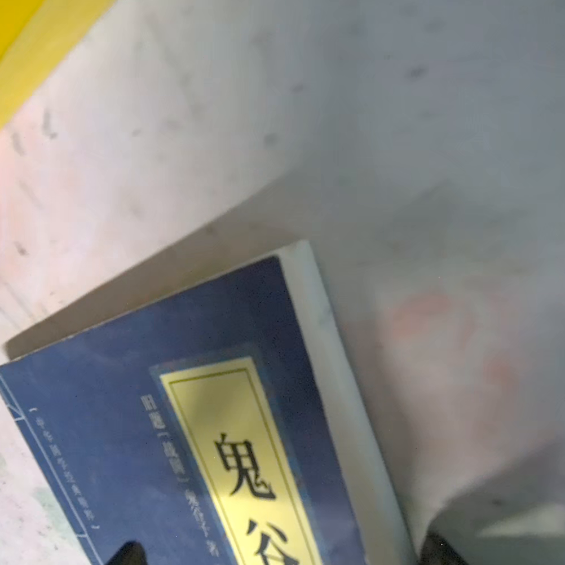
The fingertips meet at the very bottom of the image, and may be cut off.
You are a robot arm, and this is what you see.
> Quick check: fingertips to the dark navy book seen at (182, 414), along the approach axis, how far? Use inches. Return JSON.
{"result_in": 0.5}
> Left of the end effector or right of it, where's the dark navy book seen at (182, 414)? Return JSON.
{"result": "left"}
